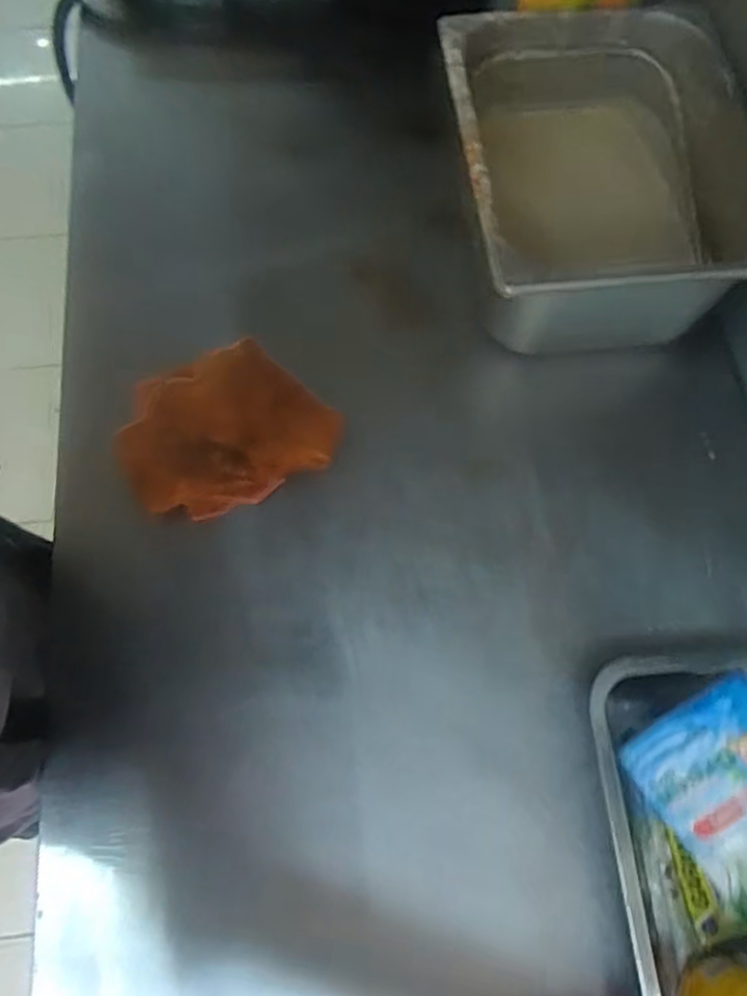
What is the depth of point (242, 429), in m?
0.591
